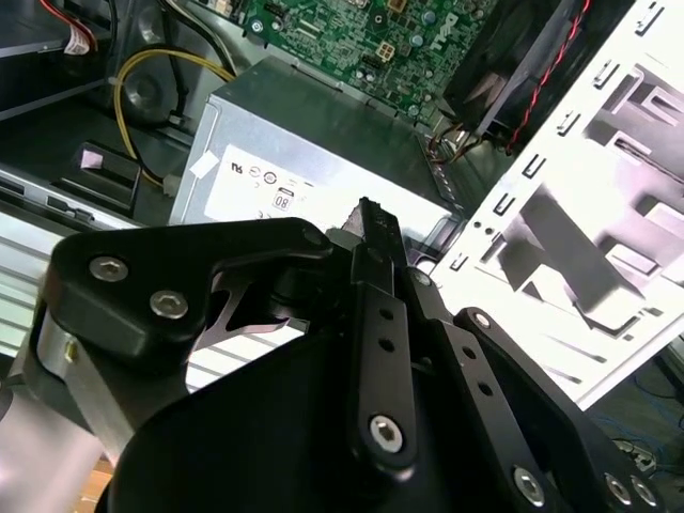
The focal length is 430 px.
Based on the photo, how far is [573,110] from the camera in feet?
0.581

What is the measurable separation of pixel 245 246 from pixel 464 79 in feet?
0.685

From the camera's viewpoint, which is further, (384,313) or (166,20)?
(166,20)

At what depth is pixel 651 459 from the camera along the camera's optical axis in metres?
1.889

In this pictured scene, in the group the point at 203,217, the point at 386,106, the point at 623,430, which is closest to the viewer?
the point at 203,217

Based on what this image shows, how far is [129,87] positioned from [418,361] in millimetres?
341

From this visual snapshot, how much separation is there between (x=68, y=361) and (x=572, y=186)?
0.394 m

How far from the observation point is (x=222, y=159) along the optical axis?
0.691ft

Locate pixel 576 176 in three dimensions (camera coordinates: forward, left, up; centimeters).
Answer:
(36.4, -20.4, 6.6)

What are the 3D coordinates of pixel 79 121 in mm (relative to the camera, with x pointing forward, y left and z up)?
(300, 187, 94)

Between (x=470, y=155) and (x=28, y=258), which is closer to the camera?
(x=28, y=258)

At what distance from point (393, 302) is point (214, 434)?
5.2 cm

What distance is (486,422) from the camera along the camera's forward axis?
7.5cm

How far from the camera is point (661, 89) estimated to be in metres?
0.305

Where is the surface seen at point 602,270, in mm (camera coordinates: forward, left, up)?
(277, -172, -12)

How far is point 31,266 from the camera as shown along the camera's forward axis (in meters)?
0.236

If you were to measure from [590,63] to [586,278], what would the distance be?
16.4 centimetres

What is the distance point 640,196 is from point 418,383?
0.382m

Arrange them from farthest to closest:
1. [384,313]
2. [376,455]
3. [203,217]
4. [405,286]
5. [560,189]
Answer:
[560,189], [203,217], [405,286], [384,313], [376,455]

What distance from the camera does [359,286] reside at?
3.98 inches

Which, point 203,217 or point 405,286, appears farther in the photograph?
point 203,217

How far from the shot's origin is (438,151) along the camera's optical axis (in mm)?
287

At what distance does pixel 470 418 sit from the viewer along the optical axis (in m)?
0.076
